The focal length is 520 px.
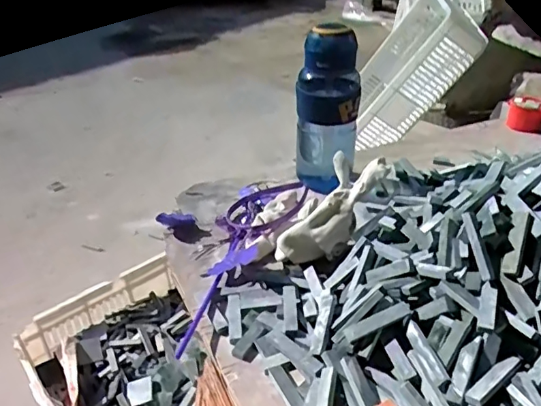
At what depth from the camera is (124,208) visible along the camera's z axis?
1180 millimetres

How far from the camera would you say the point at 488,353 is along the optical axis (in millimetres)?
426

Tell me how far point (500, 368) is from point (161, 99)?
751 millimetres

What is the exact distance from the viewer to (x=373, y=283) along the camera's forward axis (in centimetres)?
49.5

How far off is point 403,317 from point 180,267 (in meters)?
0.249

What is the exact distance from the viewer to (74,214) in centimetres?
113.7

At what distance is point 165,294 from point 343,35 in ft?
2.087

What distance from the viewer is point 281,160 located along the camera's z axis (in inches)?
57.45

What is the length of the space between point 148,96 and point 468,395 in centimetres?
72.4

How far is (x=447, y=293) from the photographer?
1.478ft

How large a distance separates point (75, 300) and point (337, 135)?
0.589 metres

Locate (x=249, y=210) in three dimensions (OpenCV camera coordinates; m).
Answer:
(-0.027, 0.009, 0.649)

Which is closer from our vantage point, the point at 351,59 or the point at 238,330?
the point at 238,330

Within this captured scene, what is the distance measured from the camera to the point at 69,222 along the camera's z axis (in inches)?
43.98

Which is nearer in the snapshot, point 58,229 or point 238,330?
point 238,330

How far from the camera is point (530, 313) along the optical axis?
430 mm

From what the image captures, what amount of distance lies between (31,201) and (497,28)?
1.145 metres

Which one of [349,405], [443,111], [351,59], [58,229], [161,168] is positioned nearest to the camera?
[349,405]

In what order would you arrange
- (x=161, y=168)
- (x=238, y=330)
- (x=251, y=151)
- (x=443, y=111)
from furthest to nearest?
1. (x=443, y=111)
2. (x=251, y=151)
3. (x=161, y=168)
4. (x=238, y=330)

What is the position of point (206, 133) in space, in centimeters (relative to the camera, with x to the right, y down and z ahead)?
(-15.0, -16.3, 120.9)

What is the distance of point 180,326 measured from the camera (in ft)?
3.260

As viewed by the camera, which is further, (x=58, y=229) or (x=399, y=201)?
(x=58, y=229)

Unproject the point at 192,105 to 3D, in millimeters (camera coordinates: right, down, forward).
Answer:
(-164, -204, 1088)
